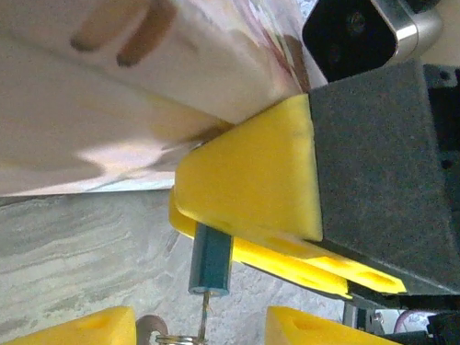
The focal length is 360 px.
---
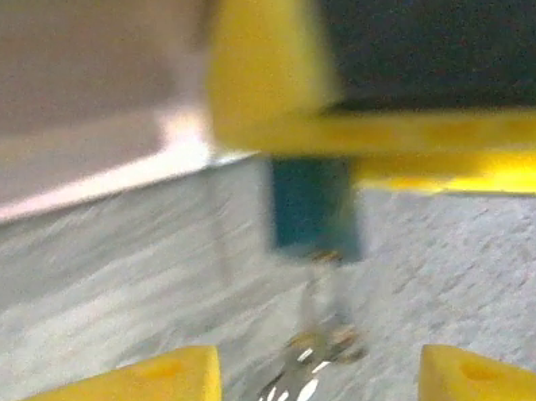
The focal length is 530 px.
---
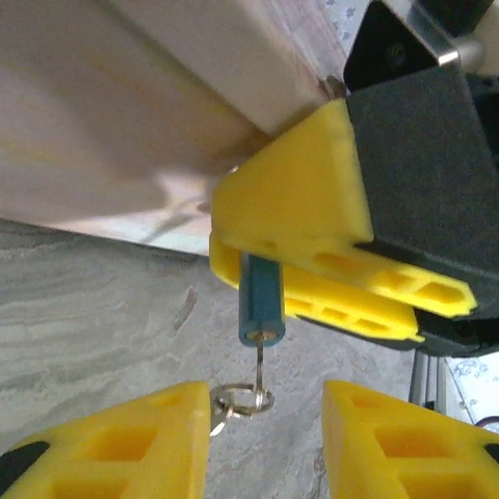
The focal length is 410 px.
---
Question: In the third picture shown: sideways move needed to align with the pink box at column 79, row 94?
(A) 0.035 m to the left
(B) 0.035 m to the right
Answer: (A)

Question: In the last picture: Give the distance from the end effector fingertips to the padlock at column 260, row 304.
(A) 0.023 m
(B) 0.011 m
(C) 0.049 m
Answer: (A)

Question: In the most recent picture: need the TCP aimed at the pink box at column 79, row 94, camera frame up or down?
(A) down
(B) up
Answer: (B)

